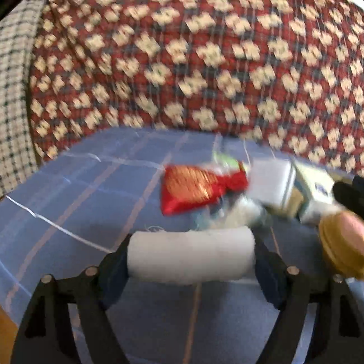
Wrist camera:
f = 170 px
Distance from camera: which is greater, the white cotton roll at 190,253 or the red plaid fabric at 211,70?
the red plaid fabric
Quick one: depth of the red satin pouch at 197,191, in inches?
8.2 in
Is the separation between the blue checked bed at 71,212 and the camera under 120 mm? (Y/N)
N
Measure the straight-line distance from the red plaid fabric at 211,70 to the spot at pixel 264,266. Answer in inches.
19.3 in
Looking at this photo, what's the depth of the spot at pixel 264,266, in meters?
0.076 m
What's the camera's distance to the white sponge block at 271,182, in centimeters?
18.3 cm
